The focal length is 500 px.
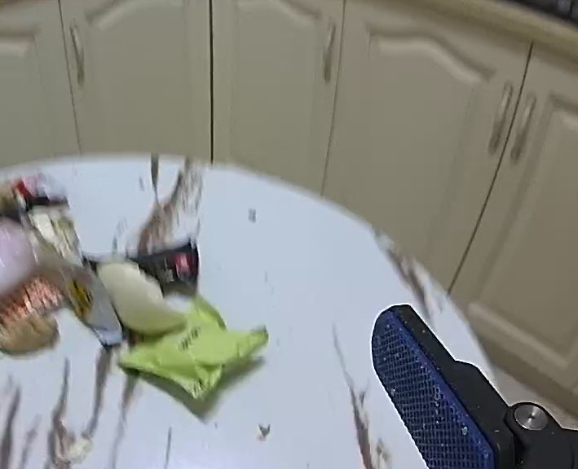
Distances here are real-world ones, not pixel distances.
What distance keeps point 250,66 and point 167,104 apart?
0.246 m

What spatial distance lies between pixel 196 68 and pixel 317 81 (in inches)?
14.31

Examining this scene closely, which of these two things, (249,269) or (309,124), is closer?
(249,269)

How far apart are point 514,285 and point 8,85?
3.890ft

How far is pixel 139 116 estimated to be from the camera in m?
1.222

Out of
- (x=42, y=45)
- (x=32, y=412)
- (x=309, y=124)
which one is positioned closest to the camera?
(x=32, y=412)

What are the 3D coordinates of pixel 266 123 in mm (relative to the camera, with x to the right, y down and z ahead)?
(-57, -294, 1319)

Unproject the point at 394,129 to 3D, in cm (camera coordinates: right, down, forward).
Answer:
(23.8, -22.3, 108.4)

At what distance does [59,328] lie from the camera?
329 mm

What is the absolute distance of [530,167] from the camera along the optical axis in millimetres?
920

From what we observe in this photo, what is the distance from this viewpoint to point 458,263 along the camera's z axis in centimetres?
114.5

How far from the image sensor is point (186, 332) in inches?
12.84

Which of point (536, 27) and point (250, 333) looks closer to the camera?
point (250, 333)

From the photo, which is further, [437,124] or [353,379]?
[437,124]

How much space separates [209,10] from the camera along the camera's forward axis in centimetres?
123.2

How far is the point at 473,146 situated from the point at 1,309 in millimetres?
912

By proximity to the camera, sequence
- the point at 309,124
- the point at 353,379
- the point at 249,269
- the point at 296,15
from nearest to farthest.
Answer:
the point at 353,379, the point at 249,269, the point at 296,15, the point at 309,124

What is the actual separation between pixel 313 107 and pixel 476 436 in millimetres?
1168

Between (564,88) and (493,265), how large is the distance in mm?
429

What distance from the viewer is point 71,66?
99.0cm

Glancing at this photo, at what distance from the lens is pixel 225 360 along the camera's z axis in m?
0.308

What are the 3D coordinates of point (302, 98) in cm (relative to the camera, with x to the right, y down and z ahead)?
(3.8, -32.7, 120.3)

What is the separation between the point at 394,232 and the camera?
1225mm
